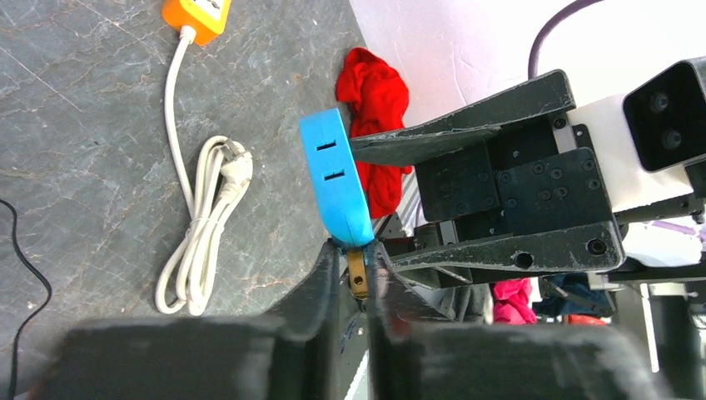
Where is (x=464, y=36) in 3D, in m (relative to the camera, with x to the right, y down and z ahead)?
(0.192, -0.300, 0.652)

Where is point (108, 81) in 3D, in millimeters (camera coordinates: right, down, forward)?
(-206, -99, 294)

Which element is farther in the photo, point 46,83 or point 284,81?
point 284,81

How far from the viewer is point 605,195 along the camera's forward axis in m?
0.176

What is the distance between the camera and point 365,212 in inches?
5.03

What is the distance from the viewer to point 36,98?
0.252 m

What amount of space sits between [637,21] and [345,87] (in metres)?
0.468

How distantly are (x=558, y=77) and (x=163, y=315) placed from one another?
33.2 centimetres

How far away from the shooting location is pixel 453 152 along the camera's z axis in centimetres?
22.3

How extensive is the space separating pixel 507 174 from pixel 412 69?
567 mm

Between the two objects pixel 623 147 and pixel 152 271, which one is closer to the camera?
pixel 623 147

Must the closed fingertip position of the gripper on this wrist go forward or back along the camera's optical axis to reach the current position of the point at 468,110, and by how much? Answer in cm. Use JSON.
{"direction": "forward", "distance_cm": 3.9}

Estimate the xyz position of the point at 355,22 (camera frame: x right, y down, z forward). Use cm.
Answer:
(-0.5, -33.4, 67.3)

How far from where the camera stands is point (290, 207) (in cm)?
45.2

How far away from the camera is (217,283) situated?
13.79 inches

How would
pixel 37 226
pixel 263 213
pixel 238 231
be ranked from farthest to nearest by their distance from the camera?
pixel 263 213
pixel 238 231
pixel 37 226

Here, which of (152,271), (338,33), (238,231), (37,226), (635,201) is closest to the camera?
(635,201)

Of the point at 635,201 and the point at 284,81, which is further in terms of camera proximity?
the point at 284,81

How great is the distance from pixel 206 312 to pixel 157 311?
0.046 meters

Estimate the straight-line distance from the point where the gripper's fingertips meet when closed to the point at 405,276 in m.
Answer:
0.055

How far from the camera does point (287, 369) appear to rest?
0.034 meters

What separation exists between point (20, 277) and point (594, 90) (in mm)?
783

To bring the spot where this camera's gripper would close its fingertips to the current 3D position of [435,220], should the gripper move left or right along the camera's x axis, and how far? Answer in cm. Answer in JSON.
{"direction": "right", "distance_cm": 5.1}

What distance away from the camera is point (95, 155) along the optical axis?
10.91 inches

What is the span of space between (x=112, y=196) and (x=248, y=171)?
0.391ft

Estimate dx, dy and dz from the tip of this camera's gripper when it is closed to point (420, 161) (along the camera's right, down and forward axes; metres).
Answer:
(0.040, -0.043, 0.074)

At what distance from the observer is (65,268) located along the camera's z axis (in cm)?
25.1
